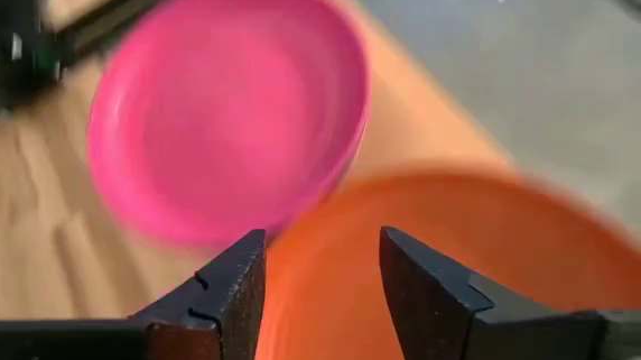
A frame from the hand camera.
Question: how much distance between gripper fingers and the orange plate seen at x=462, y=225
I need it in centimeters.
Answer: About 11.0 centimetres.

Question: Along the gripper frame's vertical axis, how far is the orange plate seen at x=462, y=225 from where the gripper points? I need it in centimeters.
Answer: 3.1 centimetres down.

